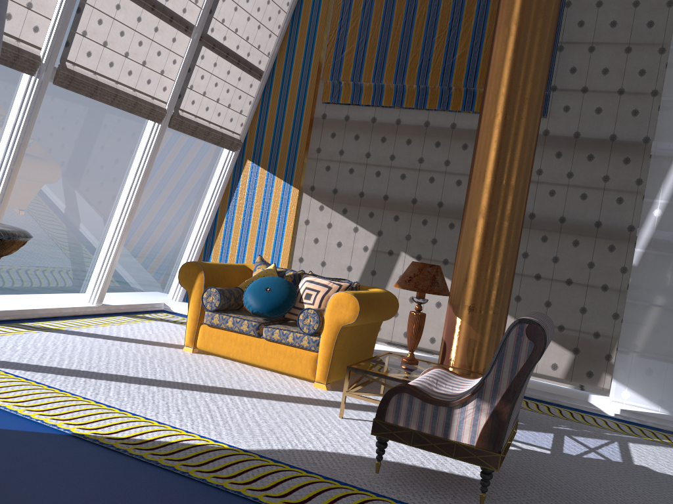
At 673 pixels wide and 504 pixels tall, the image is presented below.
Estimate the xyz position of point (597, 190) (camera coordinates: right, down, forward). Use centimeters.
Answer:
(257, -70, 602)

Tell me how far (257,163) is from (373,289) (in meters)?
2.90

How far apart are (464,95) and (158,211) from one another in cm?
2658

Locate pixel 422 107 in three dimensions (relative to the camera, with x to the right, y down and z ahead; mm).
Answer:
(846, -1726, 6686)

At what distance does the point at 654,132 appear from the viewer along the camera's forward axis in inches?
230

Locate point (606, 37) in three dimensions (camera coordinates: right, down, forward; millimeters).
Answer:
(2671, -2295, 6041)

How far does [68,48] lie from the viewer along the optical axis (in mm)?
4950

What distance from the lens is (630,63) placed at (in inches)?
234

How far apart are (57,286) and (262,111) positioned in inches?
946

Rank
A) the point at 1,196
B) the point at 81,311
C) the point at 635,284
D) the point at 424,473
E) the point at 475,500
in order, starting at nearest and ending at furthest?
the point at 475,500 < the point at 424,473 < the point at 1,196 < the point at 635,284 < the point at 81,311

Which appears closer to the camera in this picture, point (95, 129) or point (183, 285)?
point (183, 285)

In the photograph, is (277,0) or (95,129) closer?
(277,0)

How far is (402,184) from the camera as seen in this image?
680 cm

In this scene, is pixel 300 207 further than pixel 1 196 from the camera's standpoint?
Yes

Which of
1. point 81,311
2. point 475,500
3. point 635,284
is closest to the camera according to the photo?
point 475,500

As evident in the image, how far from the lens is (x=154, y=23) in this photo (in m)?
5.62

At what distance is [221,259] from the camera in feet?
25.1

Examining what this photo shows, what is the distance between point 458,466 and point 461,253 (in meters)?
1.87

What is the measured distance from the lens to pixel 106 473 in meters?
2.65

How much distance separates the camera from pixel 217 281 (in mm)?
5387

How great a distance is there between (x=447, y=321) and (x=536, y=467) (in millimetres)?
1450

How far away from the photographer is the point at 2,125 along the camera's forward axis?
24.5 meters

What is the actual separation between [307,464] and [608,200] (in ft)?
14.5
